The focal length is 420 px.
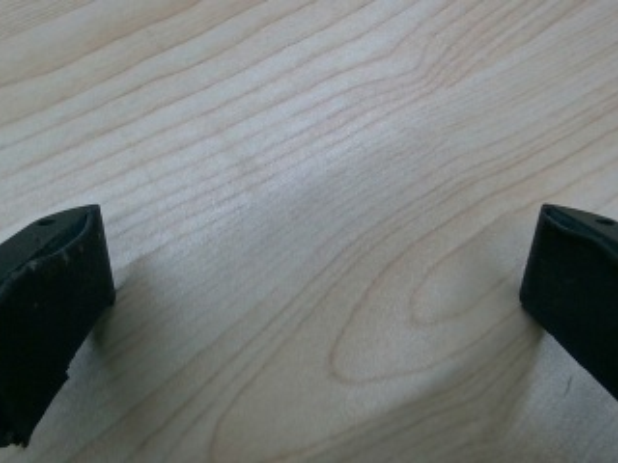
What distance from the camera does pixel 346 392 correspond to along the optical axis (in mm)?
86

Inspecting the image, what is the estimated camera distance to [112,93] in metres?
0.11

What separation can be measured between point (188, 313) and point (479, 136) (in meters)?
0.09

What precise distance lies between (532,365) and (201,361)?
6.9cm

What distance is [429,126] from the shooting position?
0.372 feet

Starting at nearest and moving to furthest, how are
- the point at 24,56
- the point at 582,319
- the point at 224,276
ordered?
the point at 582,319, the point at 224,276, the point at 24,56

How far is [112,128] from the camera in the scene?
0.353 ft

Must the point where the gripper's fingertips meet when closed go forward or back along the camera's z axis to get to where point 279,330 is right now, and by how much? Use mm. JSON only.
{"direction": "back", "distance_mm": 18}

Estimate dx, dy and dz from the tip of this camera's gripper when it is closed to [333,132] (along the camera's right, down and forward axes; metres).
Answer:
(0.007, -0.022, 0.003)

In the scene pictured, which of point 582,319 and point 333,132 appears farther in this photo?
point 333,132

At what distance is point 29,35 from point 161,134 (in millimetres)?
55

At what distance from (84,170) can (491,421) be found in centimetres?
10.9

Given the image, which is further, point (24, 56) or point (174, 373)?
point (24, 56)

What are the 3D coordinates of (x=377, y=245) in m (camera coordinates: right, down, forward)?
(0.016, 0.003, 0.099)

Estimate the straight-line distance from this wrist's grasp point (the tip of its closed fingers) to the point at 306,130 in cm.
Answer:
2.2

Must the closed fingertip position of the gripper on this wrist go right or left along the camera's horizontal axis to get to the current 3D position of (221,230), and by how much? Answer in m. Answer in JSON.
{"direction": "left", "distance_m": 0.020}

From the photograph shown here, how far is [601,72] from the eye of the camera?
0.12 metres

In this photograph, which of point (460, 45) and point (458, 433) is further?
point (460, 45)

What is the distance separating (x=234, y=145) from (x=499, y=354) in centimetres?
7.8

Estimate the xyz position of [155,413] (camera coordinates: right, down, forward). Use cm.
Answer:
(-3.1, 3.7, 8.2)

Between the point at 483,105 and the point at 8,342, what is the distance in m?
0.12

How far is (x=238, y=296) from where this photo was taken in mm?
92

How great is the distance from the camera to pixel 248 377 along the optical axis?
0.281 ft

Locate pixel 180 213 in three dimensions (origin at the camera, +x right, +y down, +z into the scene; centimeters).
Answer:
(-3.1, -0.4, 9.9)

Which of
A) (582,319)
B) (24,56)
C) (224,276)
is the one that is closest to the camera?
(582,319)

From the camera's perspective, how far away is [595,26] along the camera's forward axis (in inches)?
5.17

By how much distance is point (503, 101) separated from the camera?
0.12 m
